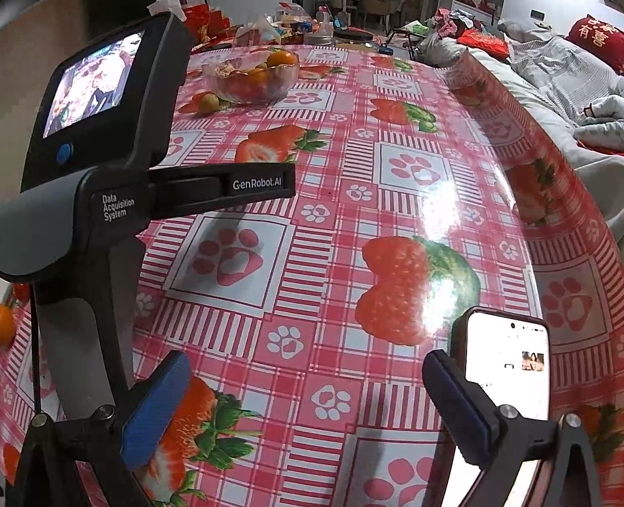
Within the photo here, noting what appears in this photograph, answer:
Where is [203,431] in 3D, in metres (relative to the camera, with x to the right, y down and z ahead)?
(-0.055, 0.089, 0.110)

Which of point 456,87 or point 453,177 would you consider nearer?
point 453,177

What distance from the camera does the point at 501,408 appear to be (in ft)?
0.20

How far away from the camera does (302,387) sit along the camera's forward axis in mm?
127

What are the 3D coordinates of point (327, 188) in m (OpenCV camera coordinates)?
(0.012, -0.050, 0.210)

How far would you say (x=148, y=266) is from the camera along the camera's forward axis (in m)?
0.17

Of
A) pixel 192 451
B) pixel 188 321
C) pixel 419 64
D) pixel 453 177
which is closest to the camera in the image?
pixel 192 451

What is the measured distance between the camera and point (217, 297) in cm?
15.4

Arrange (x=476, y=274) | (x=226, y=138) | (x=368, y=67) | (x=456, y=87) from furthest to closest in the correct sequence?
(x=368, y=67) > (x=456, y=87) > (x=226, y=138) > (x=476, y=274)

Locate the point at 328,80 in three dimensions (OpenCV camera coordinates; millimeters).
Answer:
(25, -258, 350)

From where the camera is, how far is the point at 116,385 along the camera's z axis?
0.09 m

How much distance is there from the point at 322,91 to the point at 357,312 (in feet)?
1.00

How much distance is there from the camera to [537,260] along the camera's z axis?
0.17m

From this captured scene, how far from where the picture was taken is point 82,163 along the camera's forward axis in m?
0.07

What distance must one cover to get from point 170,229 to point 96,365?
0.12 meters

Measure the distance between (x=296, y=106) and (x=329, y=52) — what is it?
29.1cm

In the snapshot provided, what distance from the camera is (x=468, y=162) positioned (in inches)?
9.52

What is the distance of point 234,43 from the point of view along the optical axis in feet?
2.17

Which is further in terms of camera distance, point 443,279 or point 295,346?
point 443,279

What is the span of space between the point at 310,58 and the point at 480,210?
0.43m

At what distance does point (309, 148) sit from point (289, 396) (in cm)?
20.6

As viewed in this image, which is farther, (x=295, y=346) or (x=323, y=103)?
(x=323, y=103)

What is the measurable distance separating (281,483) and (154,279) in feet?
0.47
